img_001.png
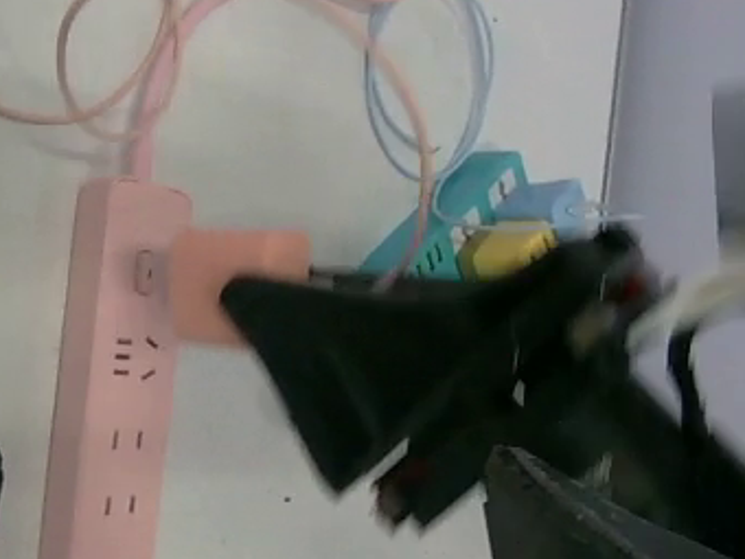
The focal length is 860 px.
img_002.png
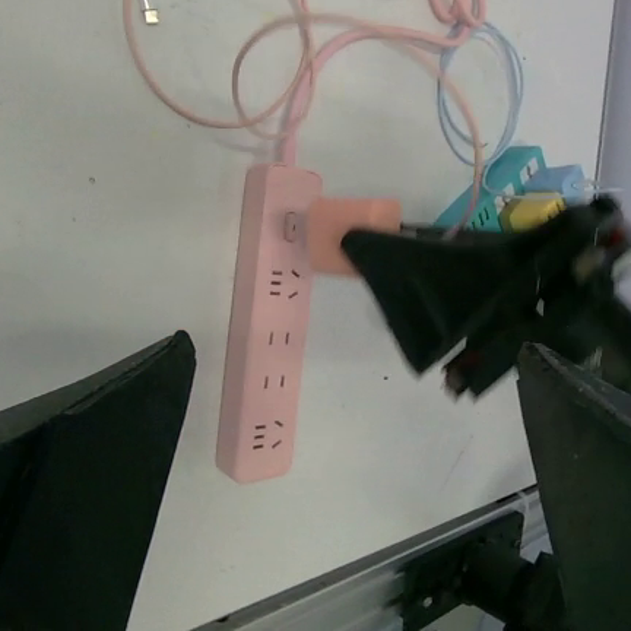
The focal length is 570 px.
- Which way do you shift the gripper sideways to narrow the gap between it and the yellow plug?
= right
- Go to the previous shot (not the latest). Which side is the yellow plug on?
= right
